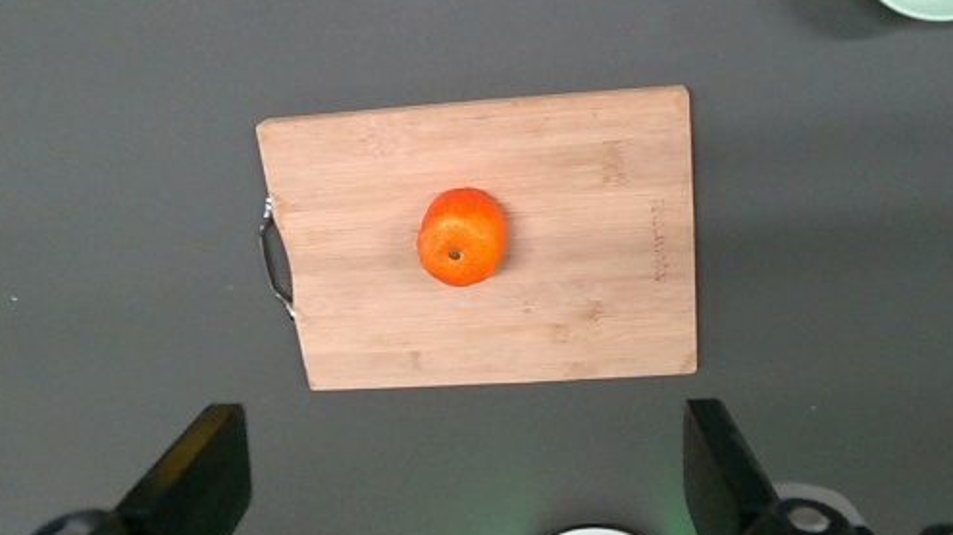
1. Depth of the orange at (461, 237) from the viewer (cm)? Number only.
53.3
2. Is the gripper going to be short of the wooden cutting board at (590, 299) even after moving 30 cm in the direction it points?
Yep
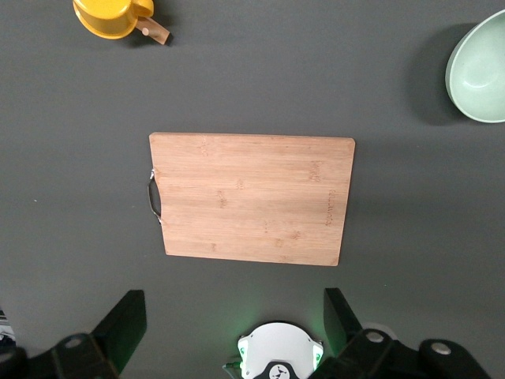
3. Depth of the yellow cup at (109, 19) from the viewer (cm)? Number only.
35.8
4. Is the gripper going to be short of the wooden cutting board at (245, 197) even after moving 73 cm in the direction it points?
Nope
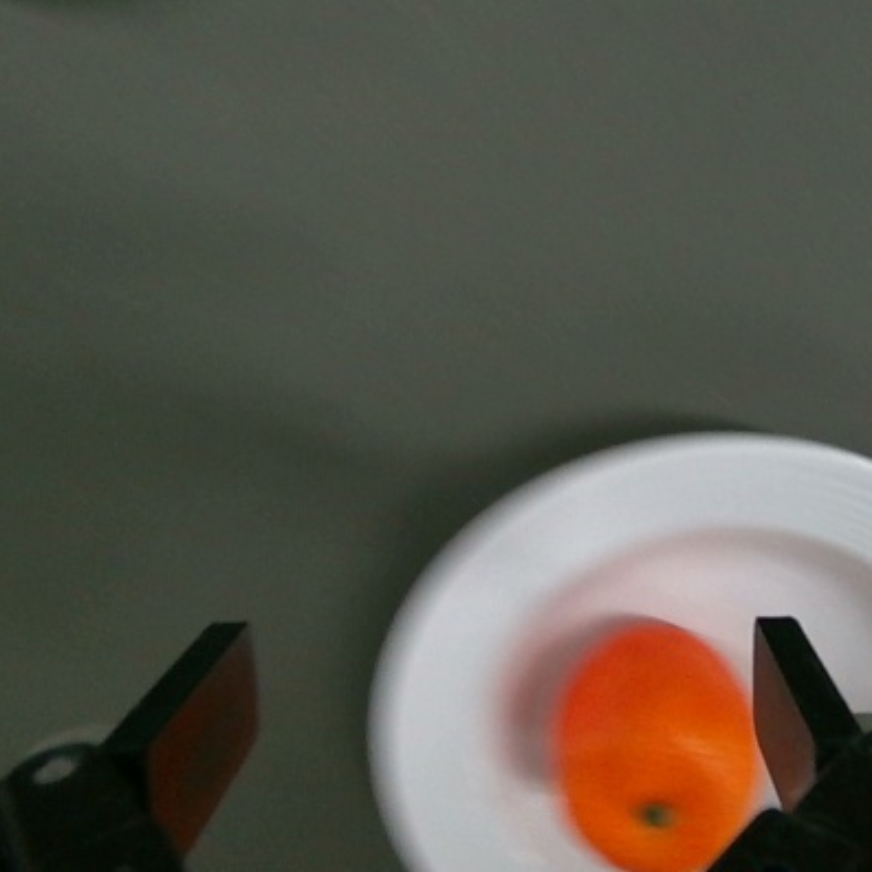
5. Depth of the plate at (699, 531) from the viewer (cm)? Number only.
26.3
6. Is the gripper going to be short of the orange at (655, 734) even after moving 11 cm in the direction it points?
Nope
